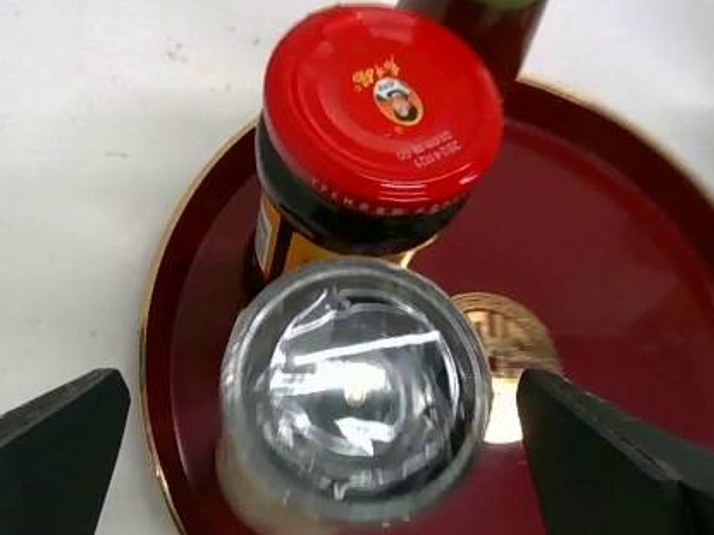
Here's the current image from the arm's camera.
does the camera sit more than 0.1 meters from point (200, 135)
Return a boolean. true
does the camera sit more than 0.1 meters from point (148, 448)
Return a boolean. true
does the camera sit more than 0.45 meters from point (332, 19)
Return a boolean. false
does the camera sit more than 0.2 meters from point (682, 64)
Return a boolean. true
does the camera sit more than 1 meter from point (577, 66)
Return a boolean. false
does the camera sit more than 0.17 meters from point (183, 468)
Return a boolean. true
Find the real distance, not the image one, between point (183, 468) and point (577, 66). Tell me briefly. 0.31 meters or so.
